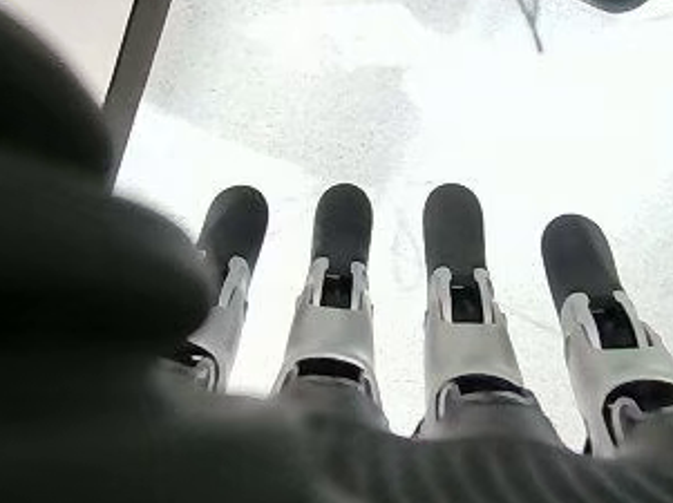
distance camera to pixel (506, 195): 479 mm
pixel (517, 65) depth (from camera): 445 mm
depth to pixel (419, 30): 449 mm
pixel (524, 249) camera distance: 489 mm
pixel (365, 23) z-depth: 454 mm
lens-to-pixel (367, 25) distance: 454 mm
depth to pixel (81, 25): 402 mm
